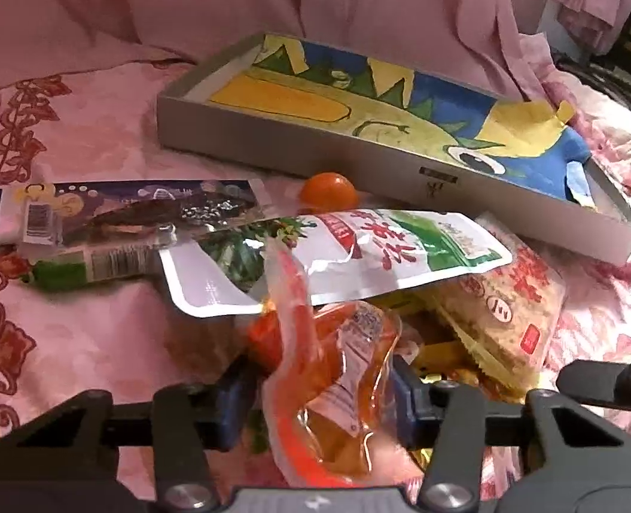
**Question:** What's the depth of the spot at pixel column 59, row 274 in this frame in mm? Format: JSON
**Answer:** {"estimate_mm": 172}

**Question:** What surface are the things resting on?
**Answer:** They are resting on pink patterned fabric that looks like bedding.

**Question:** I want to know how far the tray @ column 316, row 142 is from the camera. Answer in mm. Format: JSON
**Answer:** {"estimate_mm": 261}

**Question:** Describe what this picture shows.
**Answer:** A black gripper is around a clear and orange snack packet, with other packaged foods, a small round orange fruit and a shallow grey box holding a colourful cartoon-like picture behind it.

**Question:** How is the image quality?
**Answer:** Fairly clear but a little soft and grainy.

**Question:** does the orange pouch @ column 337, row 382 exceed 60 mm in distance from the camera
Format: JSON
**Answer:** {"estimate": true}

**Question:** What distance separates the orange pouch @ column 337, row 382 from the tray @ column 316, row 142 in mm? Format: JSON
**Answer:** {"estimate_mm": 168}

